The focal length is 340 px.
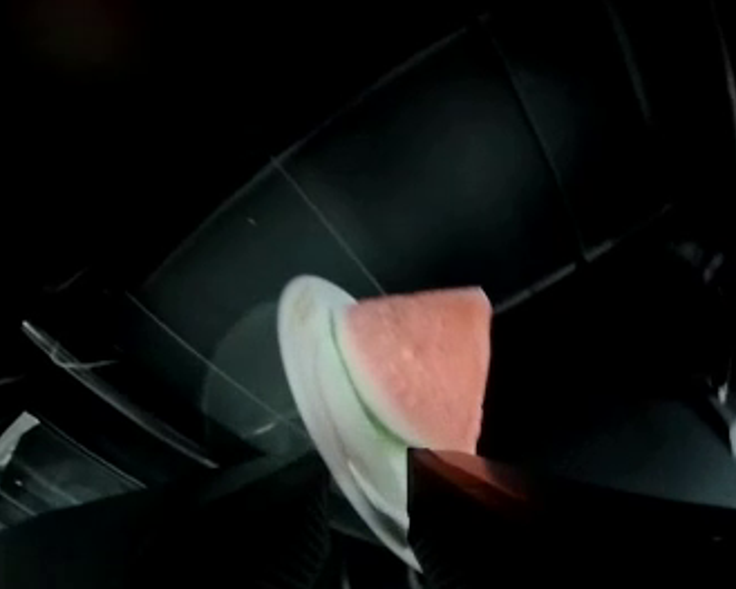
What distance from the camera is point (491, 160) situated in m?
0.279

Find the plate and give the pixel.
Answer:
[321, 399]

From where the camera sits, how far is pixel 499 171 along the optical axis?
11.20 inches

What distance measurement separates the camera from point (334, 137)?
269mm

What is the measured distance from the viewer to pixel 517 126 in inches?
10.29

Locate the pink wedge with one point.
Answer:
[426,366]

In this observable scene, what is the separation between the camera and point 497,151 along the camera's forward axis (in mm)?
275
